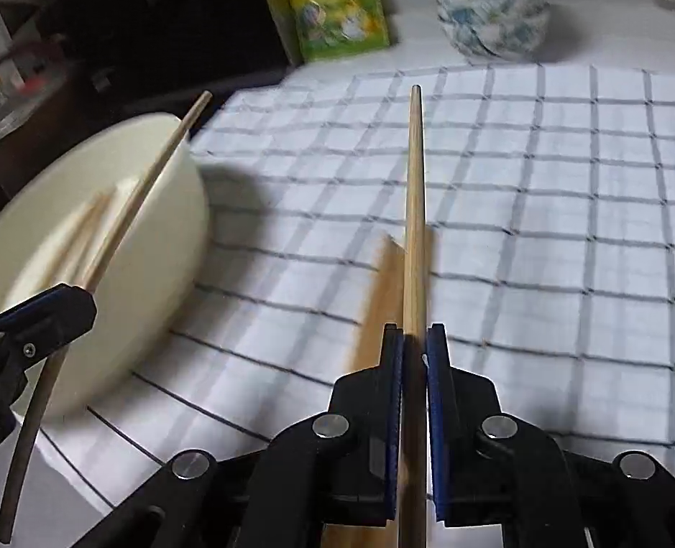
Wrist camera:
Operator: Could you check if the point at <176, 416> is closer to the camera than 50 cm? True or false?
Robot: True
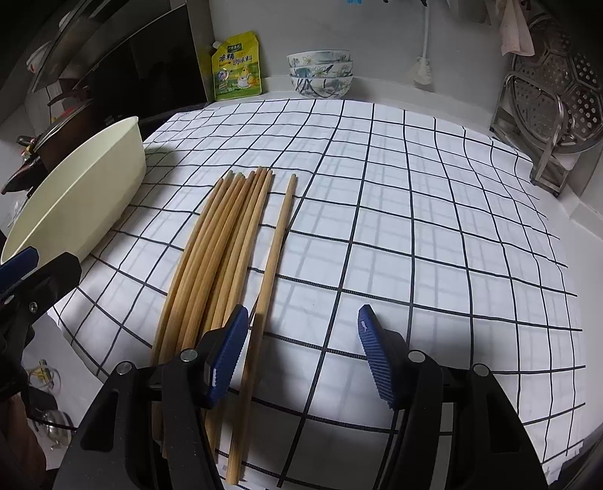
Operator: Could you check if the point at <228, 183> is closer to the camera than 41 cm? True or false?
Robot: True
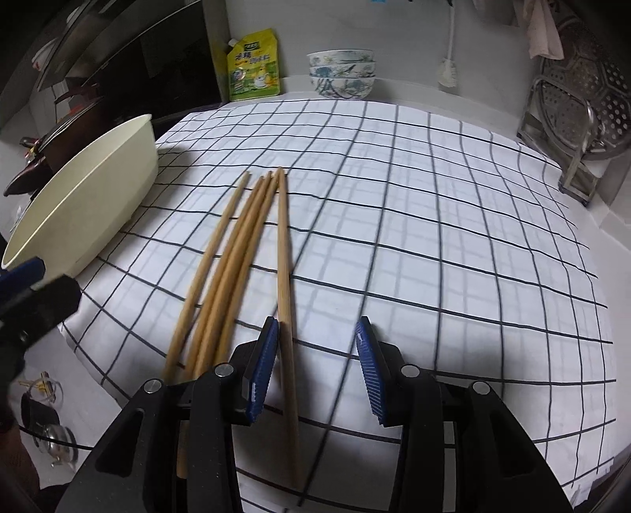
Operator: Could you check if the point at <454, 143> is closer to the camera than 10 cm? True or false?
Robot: False
